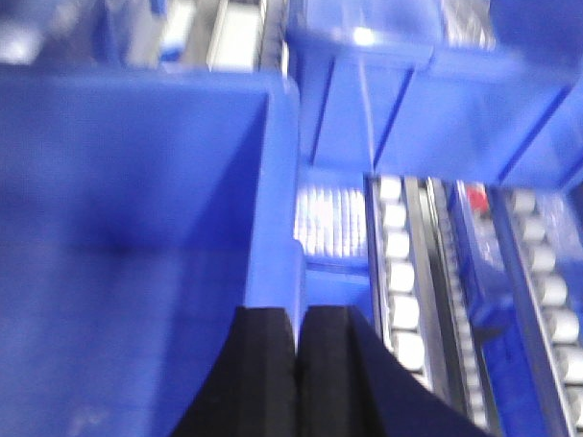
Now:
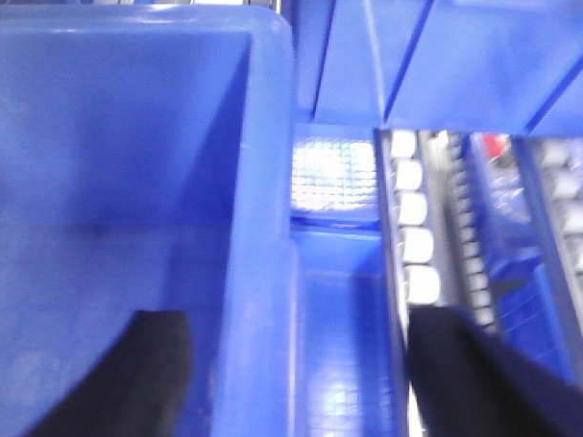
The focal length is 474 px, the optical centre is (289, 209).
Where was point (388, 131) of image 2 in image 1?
[377, 178]
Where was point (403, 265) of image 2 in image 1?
[389, 294]
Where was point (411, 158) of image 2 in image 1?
[397, 202]
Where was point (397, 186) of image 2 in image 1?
[384, 225]
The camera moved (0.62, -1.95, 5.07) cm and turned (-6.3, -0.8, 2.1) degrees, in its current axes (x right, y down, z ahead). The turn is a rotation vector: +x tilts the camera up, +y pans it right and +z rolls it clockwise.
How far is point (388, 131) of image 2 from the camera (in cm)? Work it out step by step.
Same point in image 1: (377, 178)
Lens distortion: small
Without the rotation = (377, 178) rotated by (6.3, 0.8, -2.1) degrees = (383, 122)
Parallax in y = 122 - 131 = -9 px, too small to triangulate
Depth ≈ 45.1 cm
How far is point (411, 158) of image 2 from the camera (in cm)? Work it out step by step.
Same point in image 1: (397, 202)
Lens distortion: small
Without the rotation = (397, 202) rotated by (6.3, 0.8, -2.1) degrees = (404, 145)
Parallax in y = 145 - 158 = -13 px
Pixels from centre = 145 - 209 = -64 px
Depth = (focal length · move down - pixels from centre · move ahead) / parallax = (474 · (-1.95) - (-64) · 5.07) / (-13) = (-924.3 - (-324.48)) / (-13) = -599.82 / (-13) = 46.1 cm
